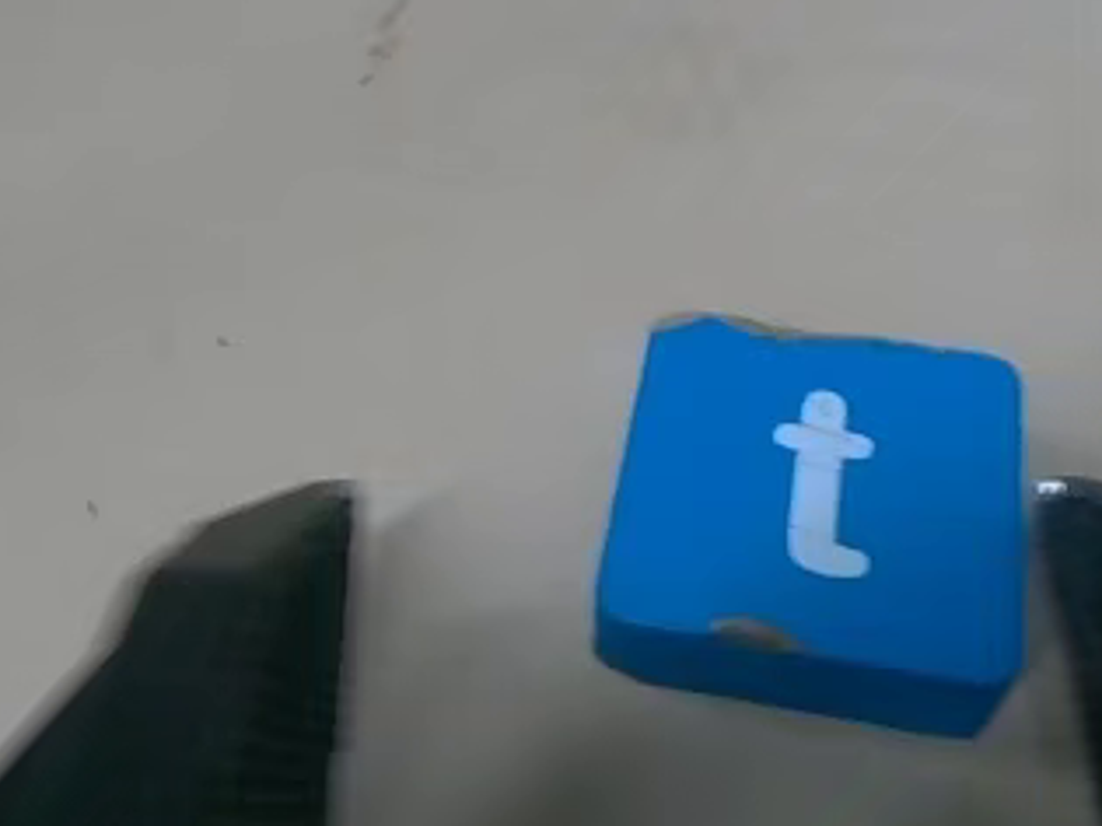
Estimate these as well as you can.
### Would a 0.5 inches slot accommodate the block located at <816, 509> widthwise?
no

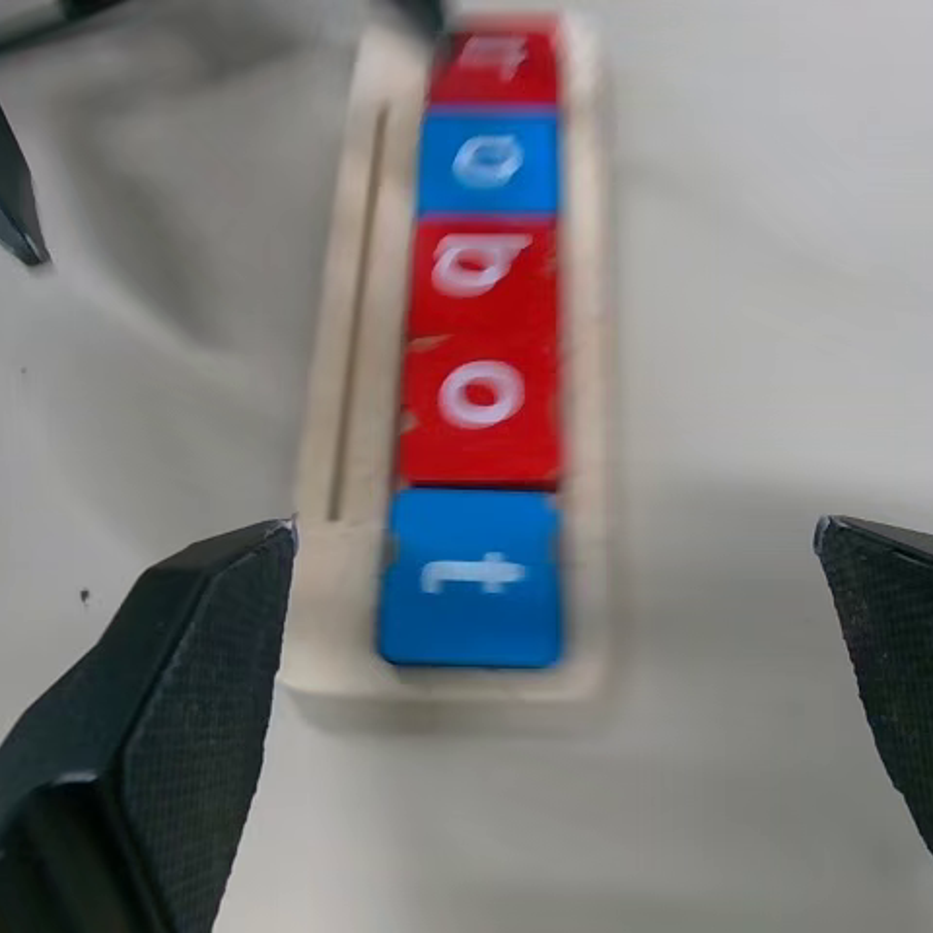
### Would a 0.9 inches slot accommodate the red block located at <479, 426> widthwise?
no

